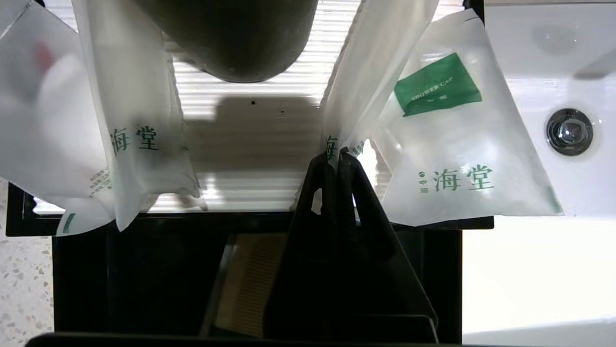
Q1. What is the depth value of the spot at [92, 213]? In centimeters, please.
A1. 12.6

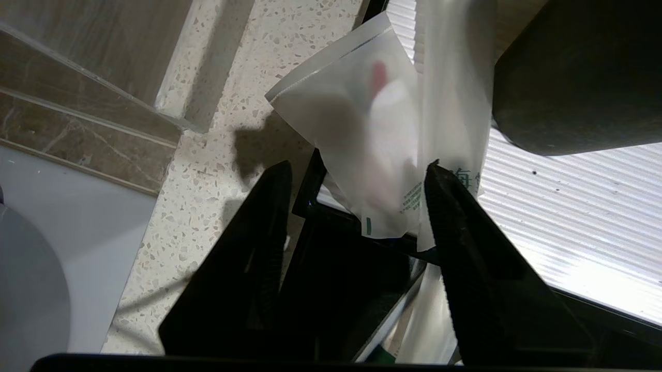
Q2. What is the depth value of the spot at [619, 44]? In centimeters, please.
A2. 8.9

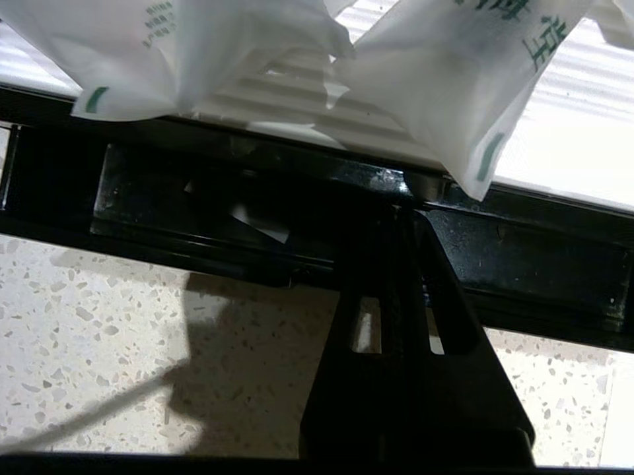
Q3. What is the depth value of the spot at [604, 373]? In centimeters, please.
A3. 16.2

